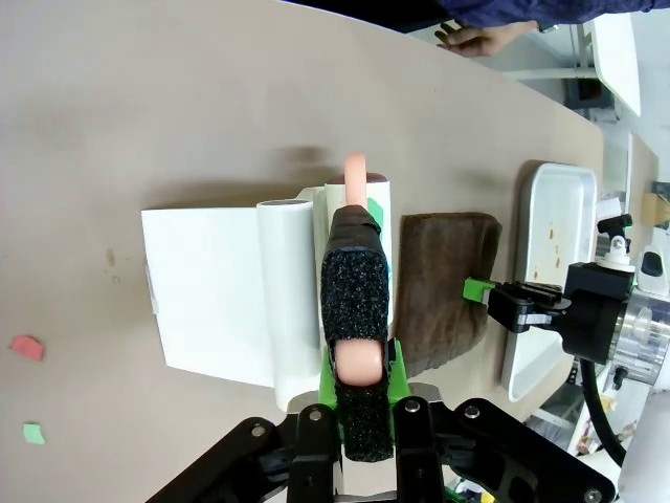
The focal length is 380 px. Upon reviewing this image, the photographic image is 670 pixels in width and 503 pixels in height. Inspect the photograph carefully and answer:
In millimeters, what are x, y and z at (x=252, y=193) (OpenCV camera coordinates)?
(-60, -53, 246)

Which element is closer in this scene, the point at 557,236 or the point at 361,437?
the point at 361,437

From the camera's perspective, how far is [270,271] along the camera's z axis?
171mm

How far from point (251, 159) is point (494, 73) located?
1.079 ft

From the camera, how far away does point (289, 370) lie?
0.599 ft

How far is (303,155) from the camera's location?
0.860ft

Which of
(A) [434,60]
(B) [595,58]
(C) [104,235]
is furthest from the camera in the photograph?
(B) [595,58]

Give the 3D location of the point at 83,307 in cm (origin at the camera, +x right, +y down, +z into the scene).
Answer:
(-15.6, 2.2, 19.0)

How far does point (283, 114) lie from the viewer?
0.245 m

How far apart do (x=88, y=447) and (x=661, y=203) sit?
286.3 centimetres

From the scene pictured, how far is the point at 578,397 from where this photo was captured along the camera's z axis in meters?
2.224

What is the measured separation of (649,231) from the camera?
7.053 ft

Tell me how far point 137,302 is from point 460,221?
0.307 metres

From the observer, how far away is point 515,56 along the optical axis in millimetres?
1813

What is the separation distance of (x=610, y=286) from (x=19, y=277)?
1.377 feet

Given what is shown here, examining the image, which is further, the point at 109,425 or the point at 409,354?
the point at 409,354

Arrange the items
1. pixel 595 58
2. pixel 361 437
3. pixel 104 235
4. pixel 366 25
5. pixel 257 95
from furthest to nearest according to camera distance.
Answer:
pixel 595 58 > pixel 366 25 > pixel 257 95 > pixel 104 235 > pixel 361 437

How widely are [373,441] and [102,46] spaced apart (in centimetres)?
24.5

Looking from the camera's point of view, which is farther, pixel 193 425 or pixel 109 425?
pixel 193 425

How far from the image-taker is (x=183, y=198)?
21.8cm

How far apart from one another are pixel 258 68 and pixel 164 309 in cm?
16.9

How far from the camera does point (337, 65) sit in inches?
10.26

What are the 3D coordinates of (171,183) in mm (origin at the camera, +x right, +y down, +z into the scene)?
(-105, -53, 211)
